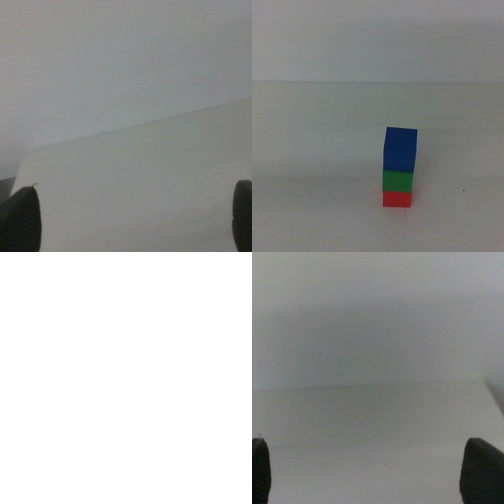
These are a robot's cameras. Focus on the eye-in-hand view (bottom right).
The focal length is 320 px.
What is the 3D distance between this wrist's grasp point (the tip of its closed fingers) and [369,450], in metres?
0.41

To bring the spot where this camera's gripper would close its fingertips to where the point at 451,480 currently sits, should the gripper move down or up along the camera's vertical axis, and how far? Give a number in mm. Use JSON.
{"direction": "down", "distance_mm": 114}

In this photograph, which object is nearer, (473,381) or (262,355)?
(262,355)

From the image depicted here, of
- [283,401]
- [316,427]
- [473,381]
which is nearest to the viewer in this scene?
[316,427]

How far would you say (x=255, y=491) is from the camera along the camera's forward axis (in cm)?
10.0

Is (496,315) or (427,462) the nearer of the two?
(427,462)

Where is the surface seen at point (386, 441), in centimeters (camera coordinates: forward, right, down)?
(53.3, 1.3, 10.6)

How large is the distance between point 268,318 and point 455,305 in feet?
1.19

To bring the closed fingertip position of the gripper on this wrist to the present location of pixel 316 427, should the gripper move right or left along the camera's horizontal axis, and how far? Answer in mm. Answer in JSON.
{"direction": "left", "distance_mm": 107}

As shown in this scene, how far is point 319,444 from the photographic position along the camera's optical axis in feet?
1.74

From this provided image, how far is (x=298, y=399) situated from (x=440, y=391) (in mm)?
295

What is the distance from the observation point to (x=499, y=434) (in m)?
0.55

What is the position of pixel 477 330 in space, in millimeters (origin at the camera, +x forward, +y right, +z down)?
(638, 193, -92)

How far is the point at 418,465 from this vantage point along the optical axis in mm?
486

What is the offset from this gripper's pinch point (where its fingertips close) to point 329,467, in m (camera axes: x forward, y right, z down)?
(0.362, -0.069, 0.106)

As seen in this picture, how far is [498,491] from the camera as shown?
0.10 m

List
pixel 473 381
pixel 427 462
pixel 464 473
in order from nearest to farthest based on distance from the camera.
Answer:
pixel 464 473, pixel 427 462, pixel 473 381

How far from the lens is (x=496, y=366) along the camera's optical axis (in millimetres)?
678

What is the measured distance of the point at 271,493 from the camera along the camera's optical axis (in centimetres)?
43.7

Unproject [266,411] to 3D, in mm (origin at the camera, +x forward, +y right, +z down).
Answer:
(618, -223, 67)

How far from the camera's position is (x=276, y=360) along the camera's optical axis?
0.66m

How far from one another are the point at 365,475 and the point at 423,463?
8.9 centimetres

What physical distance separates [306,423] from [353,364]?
0.16 meters

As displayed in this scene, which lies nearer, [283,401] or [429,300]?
[429,300]

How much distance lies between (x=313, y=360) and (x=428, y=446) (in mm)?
298

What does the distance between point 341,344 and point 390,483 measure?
304mm

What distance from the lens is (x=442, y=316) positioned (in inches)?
24.52
